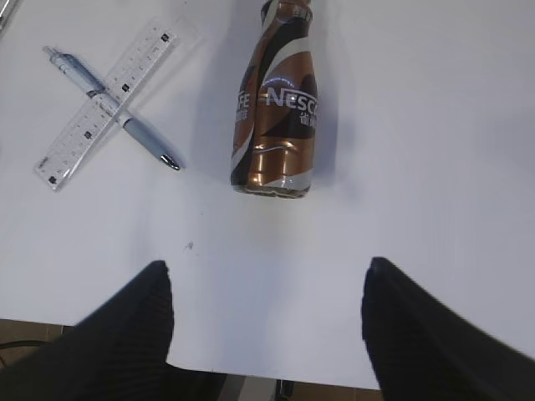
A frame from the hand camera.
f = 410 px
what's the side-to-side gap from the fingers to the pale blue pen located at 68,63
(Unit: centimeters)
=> 15.5 centimeters to the left
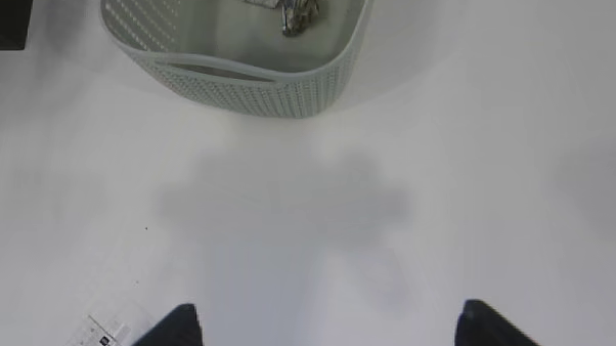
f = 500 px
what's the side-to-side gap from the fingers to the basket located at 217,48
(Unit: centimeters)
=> 7.4 centimeters to the left
